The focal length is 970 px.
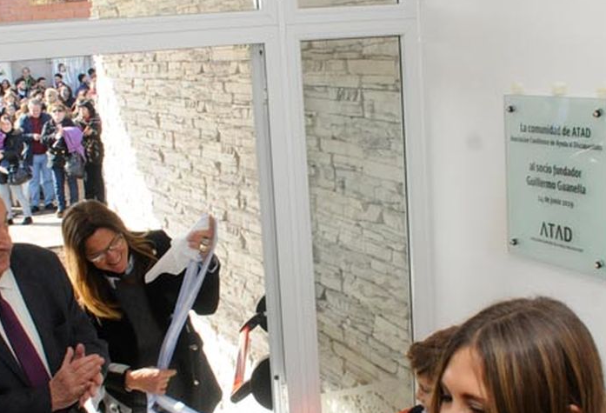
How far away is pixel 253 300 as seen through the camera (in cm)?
337

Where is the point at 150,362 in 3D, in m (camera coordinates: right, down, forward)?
(-0.53, 0.54, 3.31)

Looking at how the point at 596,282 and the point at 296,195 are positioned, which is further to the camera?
the point at 296,195

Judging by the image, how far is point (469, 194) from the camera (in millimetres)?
2912

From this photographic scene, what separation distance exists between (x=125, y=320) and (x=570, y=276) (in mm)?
1513

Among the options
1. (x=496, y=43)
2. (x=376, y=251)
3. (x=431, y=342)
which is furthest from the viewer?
(x=376, y=251)

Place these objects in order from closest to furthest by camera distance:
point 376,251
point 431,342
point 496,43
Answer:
point 431,342, point 496,43, point 376,251

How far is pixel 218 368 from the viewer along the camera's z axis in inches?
141

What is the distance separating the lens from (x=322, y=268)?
10.2ft

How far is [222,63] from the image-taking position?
3.33 m

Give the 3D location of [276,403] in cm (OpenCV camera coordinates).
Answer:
(-9, 64, 314)

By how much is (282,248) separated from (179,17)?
770 mm

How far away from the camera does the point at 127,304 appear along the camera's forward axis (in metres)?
3.29

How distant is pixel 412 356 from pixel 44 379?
1236 mm

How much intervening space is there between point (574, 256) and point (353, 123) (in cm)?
91

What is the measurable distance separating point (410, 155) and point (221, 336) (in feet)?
3.26

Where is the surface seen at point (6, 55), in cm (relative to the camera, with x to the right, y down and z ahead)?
(-81, -41, 262)

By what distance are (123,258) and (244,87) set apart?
0.71 meters

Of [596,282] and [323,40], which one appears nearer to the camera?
[596,282]

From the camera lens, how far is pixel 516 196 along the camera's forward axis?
2.69 meters

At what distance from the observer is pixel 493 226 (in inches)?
111

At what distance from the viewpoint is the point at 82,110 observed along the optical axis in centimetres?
350
